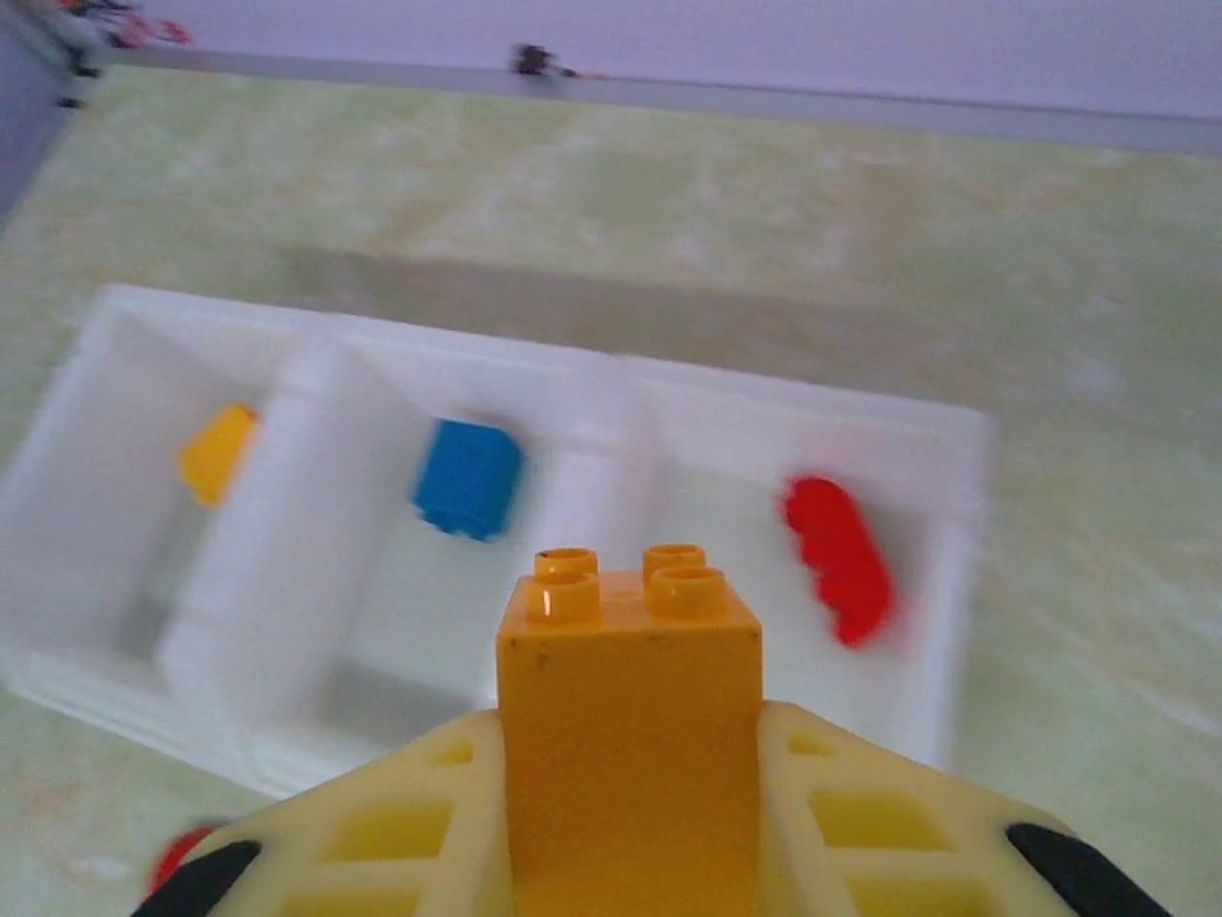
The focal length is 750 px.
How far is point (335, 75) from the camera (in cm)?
48.3
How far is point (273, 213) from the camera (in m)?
0.436
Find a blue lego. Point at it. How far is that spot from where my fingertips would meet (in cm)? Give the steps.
Where the fingertips would meet: pixel (630, 751), depth ≈ 9.3 cm
Blue lego: pixel (472, 467), depth ≈ 30.6 cm
Ahead = object depth - fingertip depth = 30.6 - 9.3 = 21.3 cm
Right of the fingertips ≈ -6.1 cm
Down from the fingertips ≈ -3.3 cm
Straight-line distance = sqrt(ahead^2 + right^2 + down^2) = sqrt(21.3^2 + (-6.1)^2 + (-3.3)^2) = 22.4 cm
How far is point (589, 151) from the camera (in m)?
0.397
